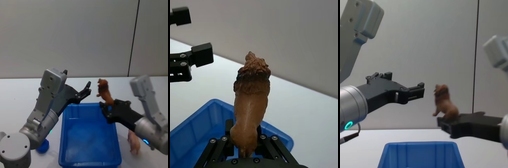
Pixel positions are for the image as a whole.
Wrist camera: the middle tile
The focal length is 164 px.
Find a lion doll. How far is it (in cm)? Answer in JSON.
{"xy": [250, 103], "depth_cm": 14.9}
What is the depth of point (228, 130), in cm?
15.6
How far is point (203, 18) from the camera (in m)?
0.616
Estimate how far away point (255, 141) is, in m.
0.140
